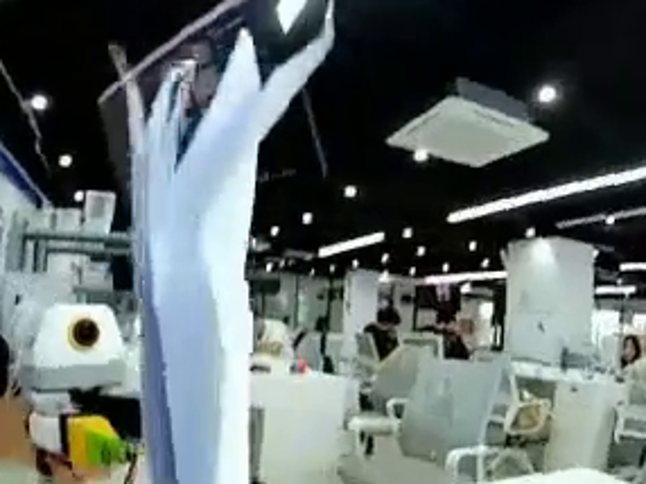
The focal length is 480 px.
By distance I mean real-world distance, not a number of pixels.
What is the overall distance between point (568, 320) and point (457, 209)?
6.441 ft

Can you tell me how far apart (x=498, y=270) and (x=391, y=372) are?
10.270ft

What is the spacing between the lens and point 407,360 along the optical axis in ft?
10.011

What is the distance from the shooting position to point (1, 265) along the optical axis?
12.217ft

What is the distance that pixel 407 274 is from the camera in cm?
527.5

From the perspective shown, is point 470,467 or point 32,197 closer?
point 470,467

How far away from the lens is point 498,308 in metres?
5.522

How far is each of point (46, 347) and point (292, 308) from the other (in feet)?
15.028

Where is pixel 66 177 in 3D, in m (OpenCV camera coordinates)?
(-3.071, -0.913, 5.224)

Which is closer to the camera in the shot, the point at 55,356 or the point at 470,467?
the point at 55,356

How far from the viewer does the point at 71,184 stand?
17.561 feet

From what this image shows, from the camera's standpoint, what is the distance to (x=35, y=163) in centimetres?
467.0

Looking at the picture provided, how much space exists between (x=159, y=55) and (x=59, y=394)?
80.3 centimetres

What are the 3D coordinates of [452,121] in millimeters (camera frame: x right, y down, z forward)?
(943, -879, 3250)

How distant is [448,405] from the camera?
2071mm

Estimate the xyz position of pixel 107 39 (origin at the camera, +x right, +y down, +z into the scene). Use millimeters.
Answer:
(-1400, -1503, 2902)

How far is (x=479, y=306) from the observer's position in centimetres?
544.9

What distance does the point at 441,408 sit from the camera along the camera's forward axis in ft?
6.842

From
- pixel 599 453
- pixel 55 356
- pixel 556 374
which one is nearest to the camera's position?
pixel 55 356

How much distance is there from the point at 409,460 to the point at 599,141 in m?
3.411

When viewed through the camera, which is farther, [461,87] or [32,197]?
[32,197]

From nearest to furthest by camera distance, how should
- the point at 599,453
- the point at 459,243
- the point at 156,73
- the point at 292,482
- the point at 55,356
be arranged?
the point at 55,356 → the point at 156,73 → the point at 292,482 → the point at 599,453 → the point at 459,243

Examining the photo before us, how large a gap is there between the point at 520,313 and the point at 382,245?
1994 mm
